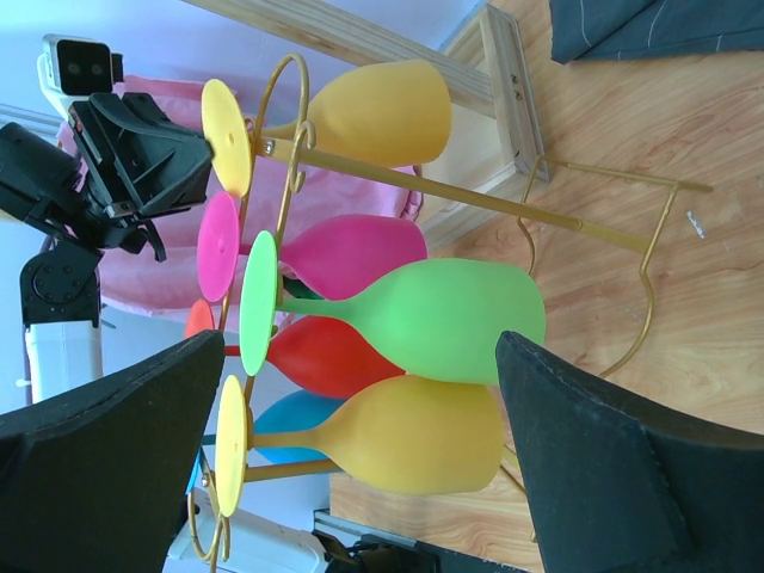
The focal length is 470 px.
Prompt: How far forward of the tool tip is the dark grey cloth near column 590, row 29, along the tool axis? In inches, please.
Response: The approach depth from the fingertips to the dark grey cloth near column 590, row 29 is about 15.4 inches.

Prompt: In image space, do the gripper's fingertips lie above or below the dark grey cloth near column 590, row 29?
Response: In the image, the gripper's fingertips are below the dark grey cloth near column 590, row 29.

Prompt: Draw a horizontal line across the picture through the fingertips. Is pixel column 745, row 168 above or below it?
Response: In the picture, pixel column 745, row 168 is above the fingertips.

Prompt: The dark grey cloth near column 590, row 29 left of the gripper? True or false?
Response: false

